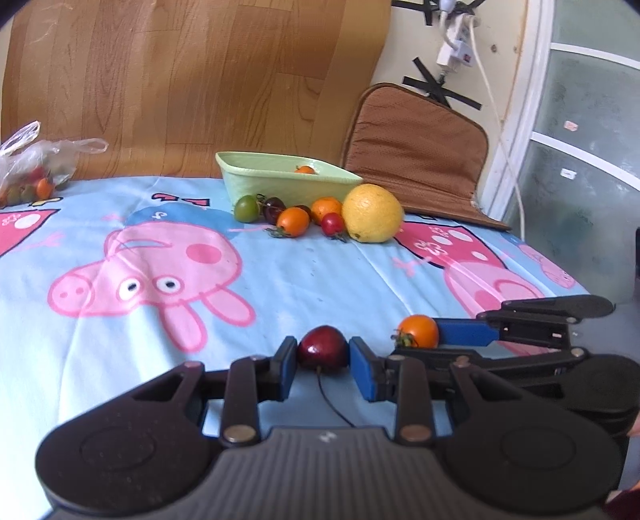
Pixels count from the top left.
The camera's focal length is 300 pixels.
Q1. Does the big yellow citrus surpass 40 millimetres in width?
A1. Yes.

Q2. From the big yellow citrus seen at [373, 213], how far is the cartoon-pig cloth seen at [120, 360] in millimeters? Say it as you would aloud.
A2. Two hundred forty-nine millimetres.

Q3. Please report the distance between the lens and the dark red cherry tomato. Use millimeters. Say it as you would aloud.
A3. One hundred forty-four millimetres.

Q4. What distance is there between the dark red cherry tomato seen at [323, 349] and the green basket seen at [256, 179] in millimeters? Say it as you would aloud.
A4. Two hundred eighteen millimetres.

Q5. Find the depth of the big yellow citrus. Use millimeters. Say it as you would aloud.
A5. Two hundred eighty-nine millimetres.

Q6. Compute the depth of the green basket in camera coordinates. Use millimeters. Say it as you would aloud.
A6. Two hundred ninety-seven millimetres.

